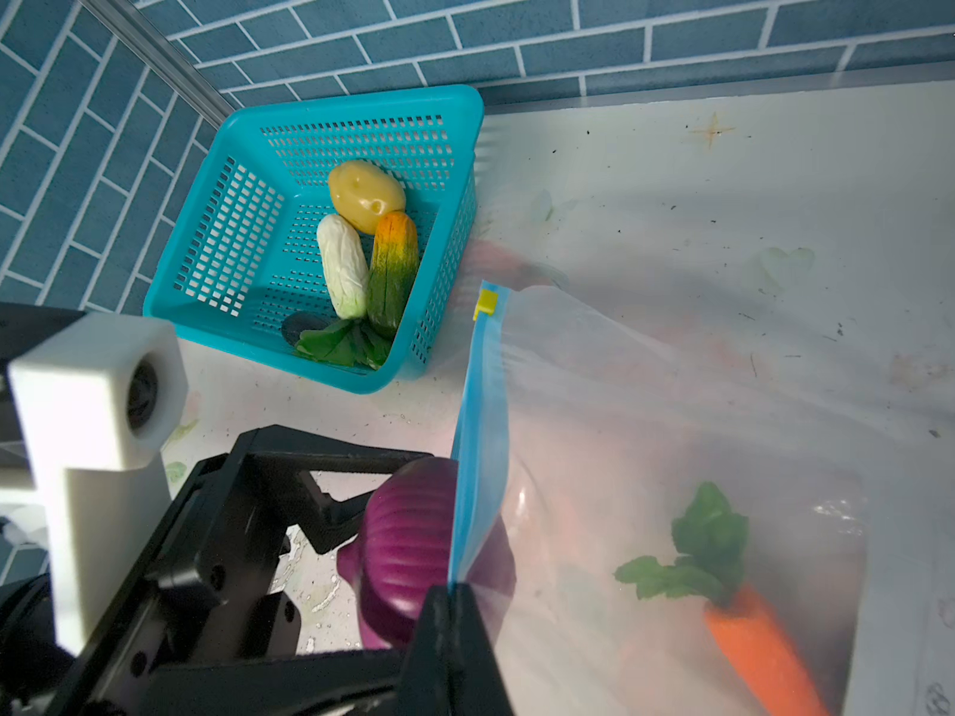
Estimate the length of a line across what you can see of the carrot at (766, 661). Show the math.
Physical span ≈ 3.5 cm
Edge pixels: (740, 677), (794, 646)
Span in pixels = √((794 - 740)² + (677 - 646)²) = 62 px
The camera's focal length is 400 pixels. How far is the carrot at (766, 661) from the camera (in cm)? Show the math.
Distance = focal length · physical span / span in pixels = 400 · 3.5 / 62 = 22.6 cm
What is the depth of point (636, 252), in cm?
36.2
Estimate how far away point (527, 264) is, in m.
0.40
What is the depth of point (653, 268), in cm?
35.3
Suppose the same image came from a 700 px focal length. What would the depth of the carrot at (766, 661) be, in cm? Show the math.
Distance = focal length · physical span / span in pixels = 700 · 3.5 / 62 = 39.5 cm
